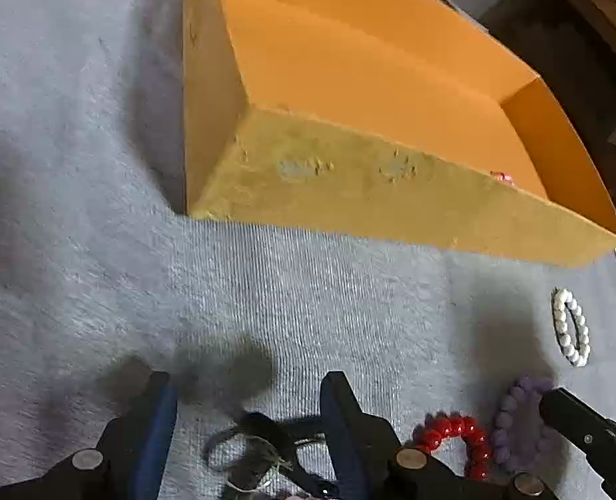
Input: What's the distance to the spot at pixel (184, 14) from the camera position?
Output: approx. 203 mm
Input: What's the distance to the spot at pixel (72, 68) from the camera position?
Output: approx. 156 mm
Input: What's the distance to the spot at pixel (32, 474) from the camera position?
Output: approx. 86 mm
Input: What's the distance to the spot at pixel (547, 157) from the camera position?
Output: approx. 366 mm
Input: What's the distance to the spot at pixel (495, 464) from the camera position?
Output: approx. 178 mm
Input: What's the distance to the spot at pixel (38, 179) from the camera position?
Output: approx. 127 mm
